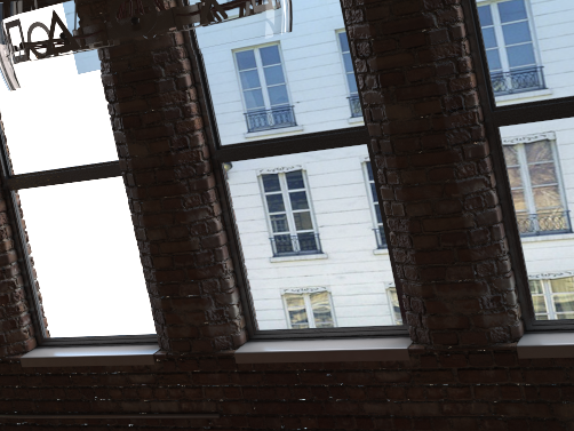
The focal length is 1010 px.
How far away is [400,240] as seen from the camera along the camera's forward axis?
16.0ft

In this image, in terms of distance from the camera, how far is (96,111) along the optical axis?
18.5ft

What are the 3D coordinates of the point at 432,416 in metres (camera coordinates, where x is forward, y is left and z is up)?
(5.03, -0.69, -0.94)

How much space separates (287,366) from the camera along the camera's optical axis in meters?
5.29

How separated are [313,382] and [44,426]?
1.84 metres

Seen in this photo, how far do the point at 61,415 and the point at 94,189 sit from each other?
4.43 feet

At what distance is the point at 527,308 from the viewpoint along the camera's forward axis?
4.85 meters

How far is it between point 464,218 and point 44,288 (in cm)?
269

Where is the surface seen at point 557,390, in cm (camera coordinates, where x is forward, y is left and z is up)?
(473, -119, -76)

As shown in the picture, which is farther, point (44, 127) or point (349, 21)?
point (44, 127)

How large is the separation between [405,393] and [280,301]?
31.6 inches

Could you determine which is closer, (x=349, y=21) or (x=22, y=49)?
(x=22, y=49)

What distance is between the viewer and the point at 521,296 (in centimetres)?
484

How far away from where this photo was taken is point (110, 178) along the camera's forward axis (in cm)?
567

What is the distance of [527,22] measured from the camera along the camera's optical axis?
4523 millimetres

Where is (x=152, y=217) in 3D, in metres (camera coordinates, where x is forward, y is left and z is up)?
(5.41, 0.72, -0.01)

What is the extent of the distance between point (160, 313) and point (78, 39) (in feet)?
11.2

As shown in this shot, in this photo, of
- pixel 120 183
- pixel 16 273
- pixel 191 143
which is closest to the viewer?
pixel 191 143

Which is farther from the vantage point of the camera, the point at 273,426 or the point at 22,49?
the point at 273,426

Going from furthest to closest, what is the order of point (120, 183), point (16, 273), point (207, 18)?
point (16, 273), point (120, 183), point (207, 18)

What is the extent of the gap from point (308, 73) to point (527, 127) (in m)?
1.10

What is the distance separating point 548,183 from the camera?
466 cm

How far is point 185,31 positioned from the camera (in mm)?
2311
